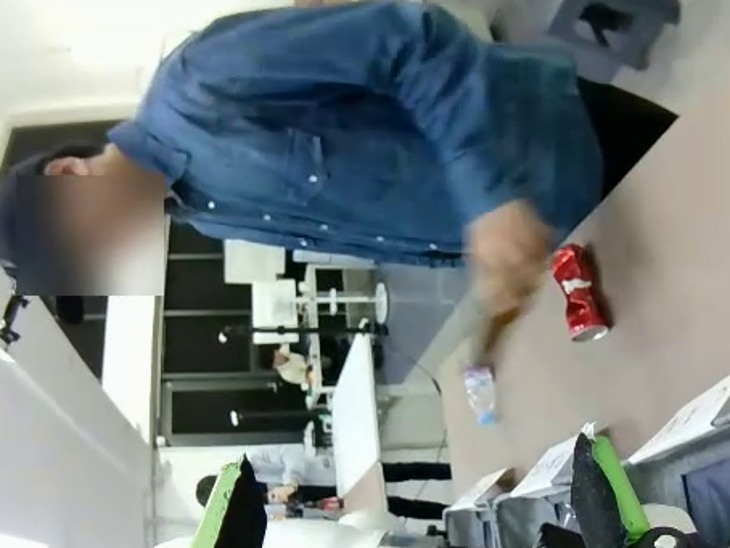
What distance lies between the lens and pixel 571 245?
30.47 inches

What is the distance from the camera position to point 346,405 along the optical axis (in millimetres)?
2584

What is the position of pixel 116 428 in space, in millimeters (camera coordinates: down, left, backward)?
(1210, 2031, -4332)

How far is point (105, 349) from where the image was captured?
533.1 centimetres

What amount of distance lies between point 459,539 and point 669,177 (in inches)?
31.55

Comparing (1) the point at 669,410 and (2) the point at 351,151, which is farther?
(2) the point at 351,151

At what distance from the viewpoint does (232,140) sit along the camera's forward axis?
0.733 meters

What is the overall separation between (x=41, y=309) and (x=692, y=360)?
11.524 ft

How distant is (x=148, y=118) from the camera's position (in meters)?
0.763

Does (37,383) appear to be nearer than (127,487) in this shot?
Yes

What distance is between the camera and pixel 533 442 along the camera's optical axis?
0.925 metres

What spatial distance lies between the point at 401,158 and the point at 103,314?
17.856 ft

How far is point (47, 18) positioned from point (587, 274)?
4.750 metres

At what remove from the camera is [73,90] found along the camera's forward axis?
469.1 cm

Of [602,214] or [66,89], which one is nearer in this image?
[602,214]

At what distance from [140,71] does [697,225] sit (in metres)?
5.021

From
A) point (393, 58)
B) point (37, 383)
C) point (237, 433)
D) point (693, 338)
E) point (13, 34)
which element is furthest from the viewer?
point (237, 433)

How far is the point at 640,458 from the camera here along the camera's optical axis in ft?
1.621

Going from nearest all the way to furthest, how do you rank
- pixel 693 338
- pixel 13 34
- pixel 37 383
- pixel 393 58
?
1. pixel 693 338
2. pixel 393 58
3. pixel 37 383
4. pixel 13 34

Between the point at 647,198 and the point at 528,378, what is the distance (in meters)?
0.409

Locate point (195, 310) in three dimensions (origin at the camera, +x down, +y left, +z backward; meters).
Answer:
(0.356, 1.728, -5.768)

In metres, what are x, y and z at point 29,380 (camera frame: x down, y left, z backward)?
(0.558, 1.909, -2.900)

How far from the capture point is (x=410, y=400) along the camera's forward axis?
254.8 cm
